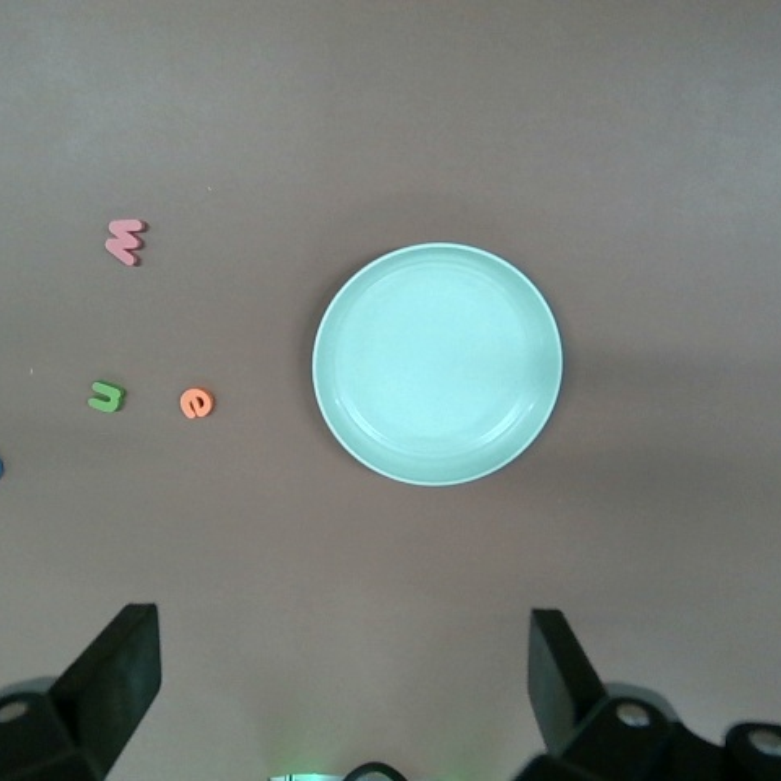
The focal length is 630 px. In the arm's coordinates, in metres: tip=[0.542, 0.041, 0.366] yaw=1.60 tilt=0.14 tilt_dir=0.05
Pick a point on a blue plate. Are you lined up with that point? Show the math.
Blue plate: pixel (436, 362)
Where the gripper would land: (372, 352)
Offset right in the image ~ 0.053 m
Offset up in the image ~ -0.010 m
Image right, in the arm's axes = (cos(yaw), sin(yaw)) = (cos(1.60), sin(1.60)) = (-0.029, 1.000)
Image up, in the arm's axes = (-sin(yaw), cos(yaw)) = (-1.000, -0.029)
Move = offset right * image right + offset up * image up = 0.053 * (-0.029, 1.000) + (-0.010) * (-1.000, -0.029) = (0.008, 0.053) m
Goal = tip + move = (0.542, 0.041) + (0.008, 0.053) = (0.550, 0.094) m
Distance to move = sqrt(0.008**2 + 0.053**2) = 0.054 m
Lined up (within 0.02 m)? 0.054 >= 0.02, so no
